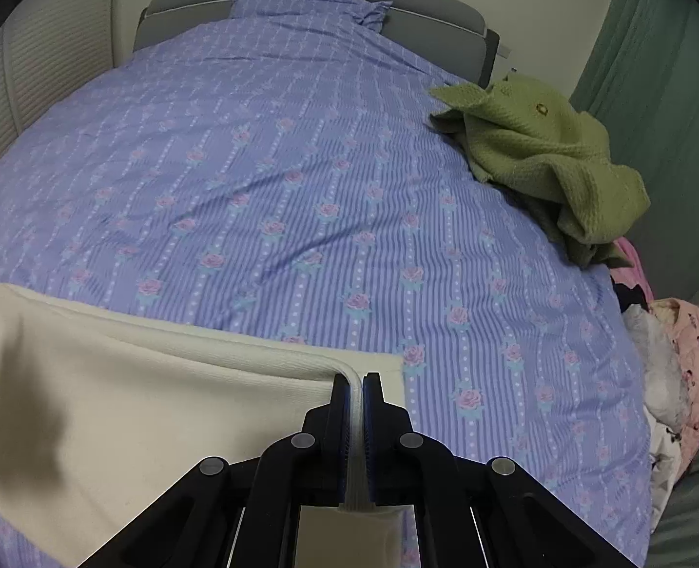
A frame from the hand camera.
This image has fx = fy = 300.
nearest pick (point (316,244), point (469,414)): point (469,414)
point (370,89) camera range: 63 cm
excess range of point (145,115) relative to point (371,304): 14 cm
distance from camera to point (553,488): 18 cm
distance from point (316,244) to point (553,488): 34 cm
